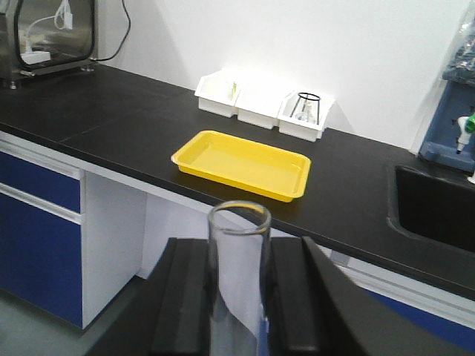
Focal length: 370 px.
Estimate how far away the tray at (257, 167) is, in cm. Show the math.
Physical span ~ 33.3 cm
Endpoints: (182, 147), (305, 181)
Span in pixels = sqrt((305 - 182)**2 + (181 - 147)**2) = 128 px
Distance = focal length * physical span / span in pixels = 370 * 33.3 / 128 = 96.3 cm
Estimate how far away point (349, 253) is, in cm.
76.6
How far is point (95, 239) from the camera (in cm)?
114.5
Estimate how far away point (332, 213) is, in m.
0.85
